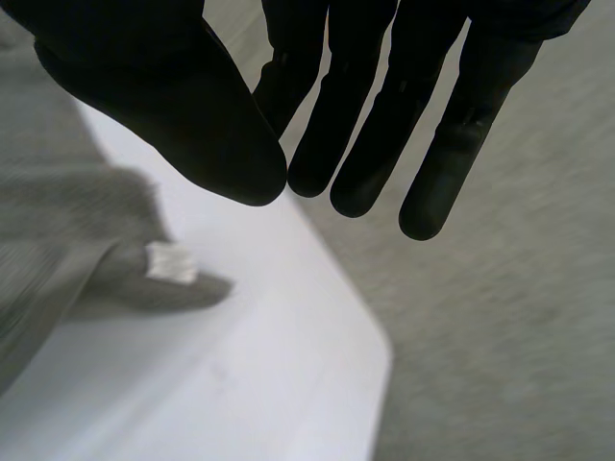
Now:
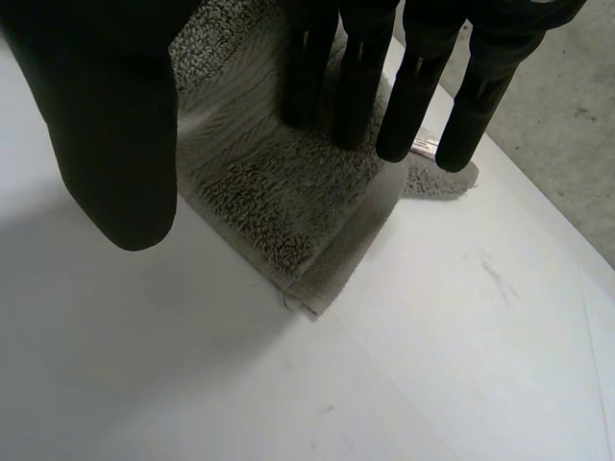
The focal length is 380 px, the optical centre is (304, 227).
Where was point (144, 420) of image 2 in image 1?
out of view
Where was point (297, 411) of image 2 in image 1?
out of view
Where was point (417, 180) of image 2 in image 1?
[168, 300]
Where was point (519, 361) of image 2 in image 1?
[203, 444]
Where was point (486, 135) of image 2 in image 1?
[306, 223]
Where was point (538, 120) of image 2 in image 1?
[343, 218]
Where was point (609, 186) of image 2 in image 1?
[387, 277]
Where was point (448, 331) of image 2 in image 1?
[138, 429]
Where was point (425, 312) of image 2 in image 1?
[121, 416]
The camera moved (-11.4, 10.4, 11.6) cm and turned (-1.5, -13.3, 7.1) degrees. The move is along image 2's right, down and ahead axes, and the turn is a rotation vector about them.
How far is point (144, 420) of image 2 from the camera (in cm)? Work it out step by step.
Same point in image 1: out of view, so can't triangulate
Depth by eye: about 9.6 cm
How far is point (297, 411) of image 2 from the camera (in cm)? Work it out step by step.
Same point in image 1: out of view, so can't triangulate
Depth by eye: about 12.2 cm
